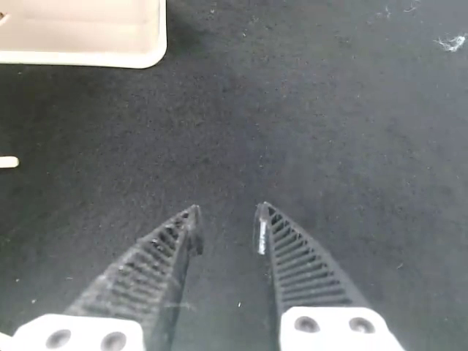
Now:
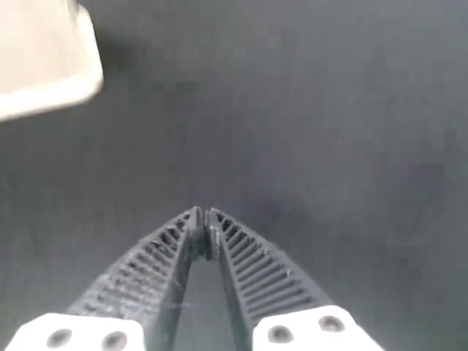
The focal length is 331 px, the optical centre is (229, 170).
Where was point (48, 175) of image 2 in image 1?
[100, 127]
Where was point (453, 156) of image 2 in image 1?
[443, 211]
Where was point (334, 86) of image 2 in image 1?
[365, 122]
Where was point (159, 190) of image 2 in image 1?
[195, 168]
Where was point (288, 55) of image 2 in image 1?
[334, 81]
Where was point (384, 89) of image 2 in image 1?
[405, 137]
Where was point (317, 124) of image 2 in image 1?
[342, 151]
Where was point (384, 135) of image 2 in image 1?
[394, 177]
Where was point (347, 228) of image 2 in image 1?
[343, 245]
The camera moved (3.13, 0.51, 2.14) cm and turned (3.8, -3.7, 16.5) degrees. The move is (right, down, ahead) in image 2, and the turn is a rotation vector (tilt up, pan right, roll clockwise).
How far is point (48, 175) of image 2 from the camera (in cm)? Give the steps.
Same point in image 1: (100, 127)
Lens distortion: small
Corrected for the turn = (100, 127) rotated by (-3.8, 3.7, -16.5) degrees = (121, 184)
Shift in x = 121 - 48 = 73 px
Pixels from centre = 121 - 229 = -108 px
Depth = (focal length * move right - pixels from centre * move ahead) / shift = (331 * 3.13 - (-108) * 2.14) / 73 = (1036.03 - (-231.12)) / 73 = 1267.15 / 73 = 17.4 cm
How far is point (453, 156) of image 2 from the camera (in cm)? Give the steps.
Same point in image 1: (443, 211)
Lens distortion: small
Corrected for the turn = (443, 211) rotated by (-3.8, 3.7, -16.5) degrees = (482, 166)
Shift in x = 482 - 453 = 29 px
Pixels from centre = 482 - 229 = 253 px
Depth = (focal length * move right - pixels from centre * move ahead) / shift = (331 * 3.13 - 253 * 2.14) / 29 = (1036.03 - 541.42) / 29 = 494.61 / 29 = 17.1 cm
